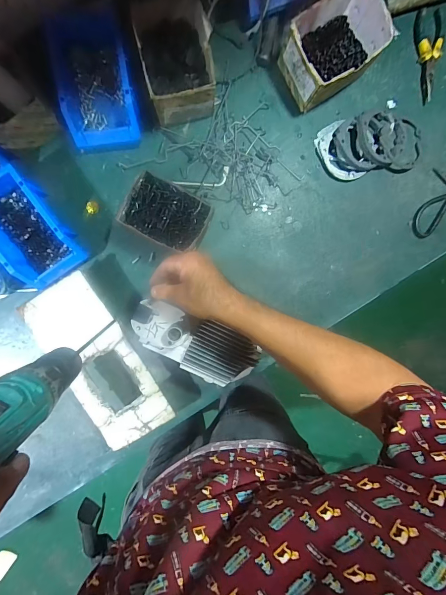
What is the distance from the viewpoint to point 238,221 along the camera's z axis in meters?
0.627

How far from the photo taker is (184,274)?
41.5cm

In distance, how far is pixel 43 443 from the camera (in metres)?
0.648

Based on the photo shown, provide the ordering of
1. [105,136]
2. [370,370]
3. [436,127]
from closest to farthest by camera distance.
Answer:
1. [370,370]
2. [105,136]
3. [436,127]

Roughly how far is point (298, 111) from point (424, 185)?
0.956ft

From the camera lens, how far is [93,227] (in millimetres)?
612

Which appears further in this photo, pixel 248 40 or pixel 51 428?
pixel 51 428

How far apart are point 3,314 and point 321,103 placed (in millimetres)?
743

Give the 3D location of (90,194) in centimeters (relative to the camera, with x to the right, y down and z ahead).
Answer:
(-25.3, -19.6, 60.6)

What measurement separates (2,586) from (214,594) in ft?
6.837

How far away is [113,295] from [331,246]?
0.454 metres

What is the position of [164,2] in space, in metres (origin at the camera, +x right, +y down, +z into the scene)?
(-0.093, -0.466, 0.515)

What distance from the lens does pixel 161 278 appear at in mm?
443

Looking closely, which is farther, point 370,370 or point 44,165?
point 44,165

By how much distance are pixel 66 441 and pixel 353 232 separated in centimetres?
73.7

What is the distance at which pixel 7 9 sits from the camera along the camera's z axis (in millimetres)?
507

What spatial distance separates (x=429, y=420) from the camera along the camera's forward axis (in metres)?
0.287

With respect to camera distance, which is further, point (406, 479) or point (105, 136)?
point (105, 136)

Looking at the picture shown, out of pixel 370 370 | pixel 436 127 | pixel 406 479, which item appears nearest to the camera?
pixel 406 479

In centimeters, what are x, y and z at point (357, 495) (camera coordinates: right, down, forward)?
(9.7, 14.3, 22.3)

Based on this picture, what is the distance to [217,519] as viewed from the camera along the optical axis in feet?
0.891

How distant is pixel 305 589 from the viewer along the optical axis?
0.177 meters

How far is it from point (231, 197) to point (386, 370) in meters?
0.420
